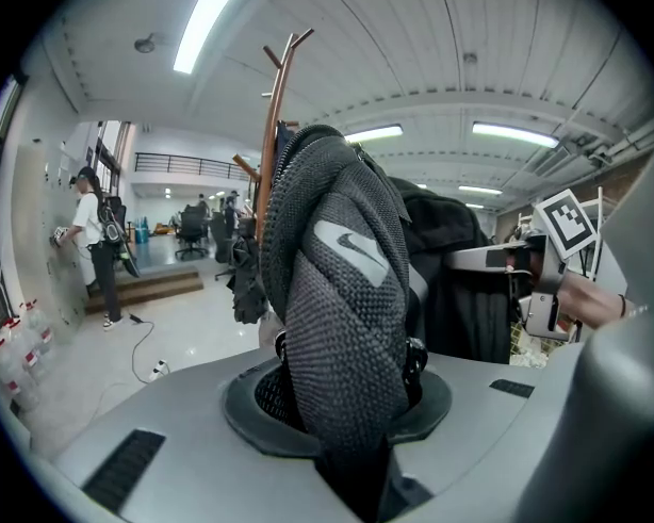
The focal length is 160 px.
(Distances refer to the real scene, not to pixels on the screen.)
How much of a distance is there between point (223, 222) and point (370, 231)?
112.44 inches

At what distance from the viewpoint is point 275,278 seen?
0.260 ft

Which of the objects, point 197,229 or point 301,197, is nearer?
point 301,197

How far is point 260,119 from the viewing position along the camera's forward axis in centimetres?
218.6

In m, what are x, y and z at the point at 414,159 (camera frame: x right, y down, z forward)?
(2.103, -2.463, 3.199)

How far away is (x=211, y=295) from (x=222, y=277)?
0.64 m

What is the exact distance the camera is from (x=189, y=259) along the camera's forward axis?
8.490 feet

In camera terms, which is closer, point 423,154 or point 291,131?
point 291,131

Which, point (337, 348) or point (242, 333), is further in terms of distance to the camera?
point (242, 333)

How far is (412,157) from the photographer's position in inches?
122.95

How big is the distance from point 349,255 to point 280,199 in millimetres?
43

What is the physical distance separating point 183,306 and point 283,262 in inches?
91.27

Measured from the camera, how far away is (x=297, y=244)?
7.7 cm

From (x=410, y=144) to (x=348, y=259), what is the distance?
387.2 cm

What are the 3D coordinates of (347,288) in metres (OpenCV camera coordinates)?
(0.008, 0.010, 0.059)

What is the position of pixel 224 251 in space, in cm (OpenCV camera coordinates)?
(-158.1, -14.5, 224.9)

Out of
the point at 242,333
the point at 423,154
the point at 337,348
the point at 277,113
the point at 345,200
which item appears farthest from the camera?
the point at 423,154

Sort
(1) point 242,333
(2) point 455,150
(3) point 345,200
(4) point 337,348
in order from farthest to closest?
(2) point 455,150 > (1) point 242,333 > (3) point 345,200 > (4) point 337,348

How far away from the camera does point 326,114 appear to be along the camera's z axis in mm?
2069

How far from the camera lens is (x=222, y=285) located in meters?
2.20

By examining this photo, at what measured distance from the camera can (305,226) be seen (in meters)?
0.08

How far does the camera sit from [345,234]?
68mm

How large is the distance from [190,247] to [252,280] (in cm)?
344.5
